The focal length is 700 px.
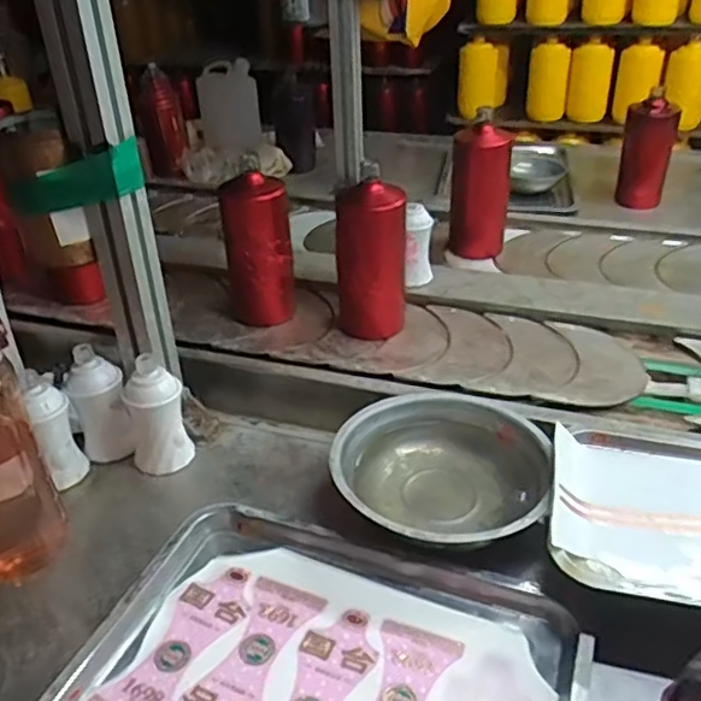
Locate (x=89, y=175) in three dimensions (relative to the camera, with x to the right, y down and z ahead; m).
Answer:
(-0.226, -0.152, 0.605)

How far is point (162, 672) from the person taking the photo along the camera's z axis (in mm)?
508

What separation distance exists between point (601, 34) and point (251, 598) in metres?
1.585

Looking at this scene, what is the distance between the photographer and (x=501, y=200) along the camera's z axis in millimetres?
1044

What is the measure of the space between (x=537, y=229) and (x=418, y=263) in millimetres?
283

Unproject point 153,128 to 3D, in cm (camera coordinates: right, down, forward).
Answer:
(-40.4, -45.6, 143.6)

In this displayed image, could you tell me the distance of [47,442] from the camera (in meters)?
0.663

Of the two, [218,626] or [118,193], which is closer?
[218,626]

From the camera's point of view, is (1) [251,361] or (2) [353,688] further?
(1) [251,361]

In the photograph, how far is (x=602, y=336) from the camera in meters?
0.854

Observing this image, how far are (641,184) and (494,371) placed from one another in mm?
693

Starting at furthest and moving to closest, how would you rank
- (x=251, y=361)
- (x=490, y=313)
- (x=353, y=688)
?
(x=490, y=313) > (x=251, y=361) > (x=353, y=688)

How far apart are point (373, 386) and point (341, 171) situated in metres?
0.678

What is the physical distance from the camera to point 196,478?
699 mm

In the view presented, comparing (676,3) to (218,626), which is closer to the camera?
(218,626)

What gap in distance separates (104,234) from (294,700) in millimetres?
424

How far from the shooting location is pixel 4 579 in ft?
1.920

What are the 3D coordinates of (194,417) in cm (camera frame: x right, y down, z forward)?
(-16.9, 7.3, 76.0)

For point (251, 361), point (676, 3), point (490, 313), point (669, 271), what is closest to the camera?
point (251, 361)

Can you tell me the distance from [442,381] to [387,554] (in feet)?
0.814

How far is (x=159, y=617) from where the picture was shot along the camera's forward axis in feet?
1.806

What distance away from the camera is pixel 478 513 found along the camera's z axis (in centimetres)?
63.3

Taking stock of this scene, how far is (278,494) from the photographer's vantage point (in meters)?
0.671
